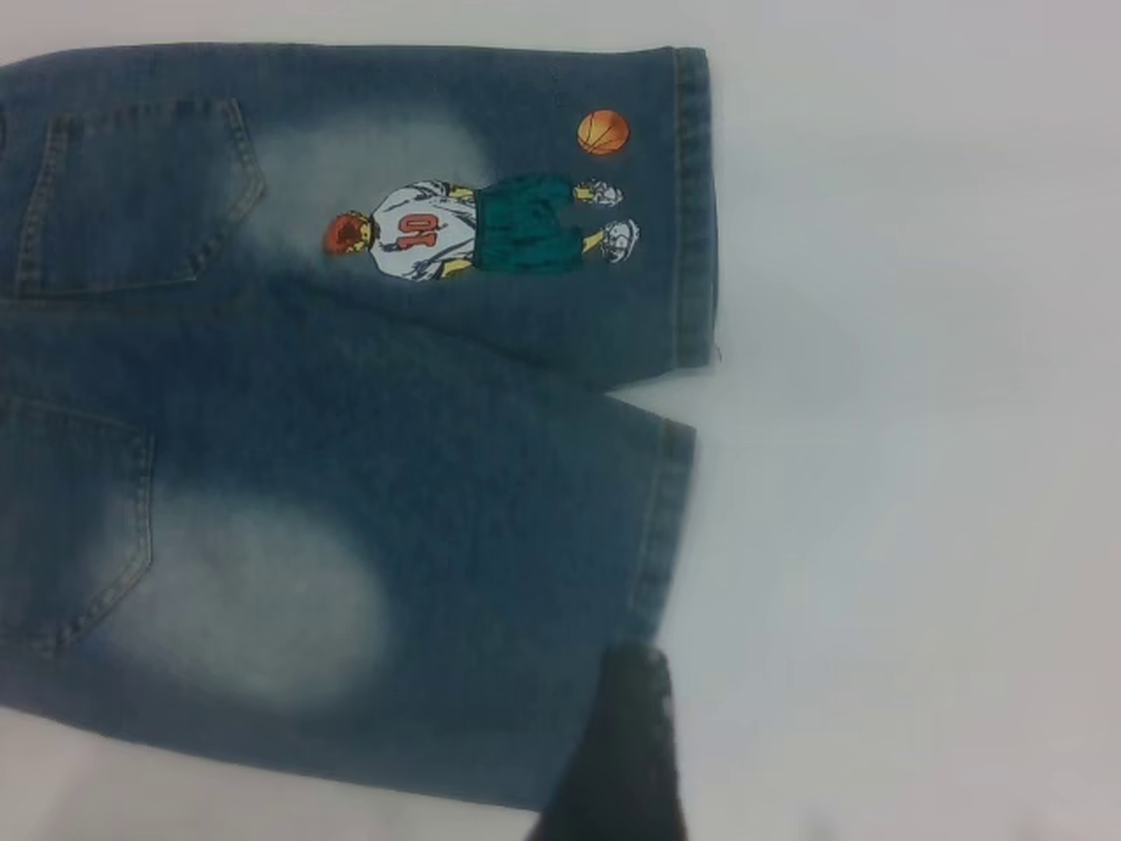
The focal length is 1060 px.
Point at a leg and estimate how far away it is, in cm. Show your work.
Pixel: (352, 561)
Edge pixels: (282, 768), (361, 309)
Size in the image = √((361 − 282)² + (768 − 309)²) = 466 px
Real size ≈ 23.1 cm
Distance = focal length × real size ÷ size in the image = 1060 × 23.1 ÷ 466 = 52.5 cm
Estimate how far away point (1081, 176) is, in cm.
53.8
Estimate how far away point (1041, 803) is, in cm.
43.7
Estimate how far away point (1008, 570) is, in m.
0.472
